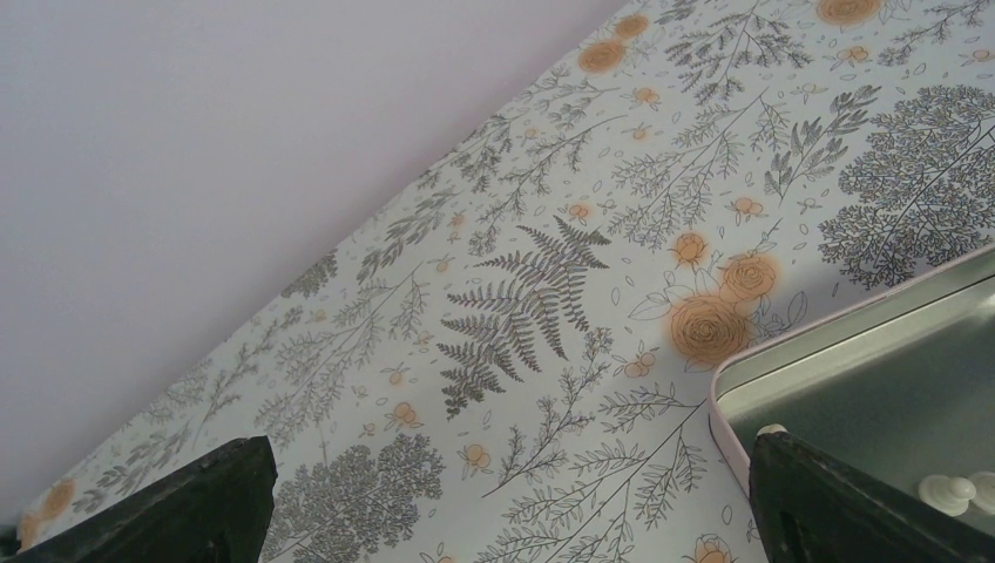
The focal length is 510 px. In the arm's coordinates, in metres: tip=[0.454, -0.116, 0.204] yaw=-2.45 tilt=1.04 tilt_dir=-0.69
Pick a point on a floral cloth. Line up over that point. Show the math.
Floral cloth: at (733, 170)
Where the gripper would land: (639, 551)
Offset right in the picture ~ 0.095 m
Offset up in the picture ~ 0.220 m
Picture right, in the arm's axes = (cos(yaw), sin(yaw)) = (cos(-2.45), sin(-2.45)) = (-0.770, -0.638)
Picture up, in the arm's axes = (-sin(yaw), cos(yaw)) = (0.638, -0.770)
Move = offset right * picture right + offset up * picture up = 0.095 * (-0.770, -0.638) + 0.220 * (0.638, -0.770) = (0.067, -0.230) m
Goal = tip + move = (0.454, -0.116) + (0.067, -0.230) = (0.521, -0.346) m
Distance to move = sqrt(0.067**2 + (-0.230)**2) = 0.240 m
Lined up before the move (within 0.02 m)? 0.240 >= 0.02, so no
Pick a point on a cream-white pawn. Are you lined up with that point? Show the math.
Cream-white pawn: at (948, 493)
Where the gripper would land: (639, 551)
Offset right in the picture ~ 0.131 m
Offset up in the picture ~ 0.017 m
Picture right, in the arm's axes = (cos(yaw), sin(yaw)) = (cos(-2.45), sin(-2.45)) = (-0.770, -0.638)
Picture up, in the arm's axes = (-sin(yaw), cos(yaw)) = (0.638, -0.770)
Move = offset right * picture right + offset up * picture up = 0.131 * (-0.770, -0.638) + 0.017 * (0.638, -0.770) = (-0.090, -0.097) m
Goal = tip + move = (0.454, -0.116) + (-0.090, -0.097) = (0.364, -0.213) m
Distance to move = sqrt((-0.090)**2 + (-0.097)**2) = 0.132 m
Lined up (within 0.02 m)? 0.132 >= 0.02, so no
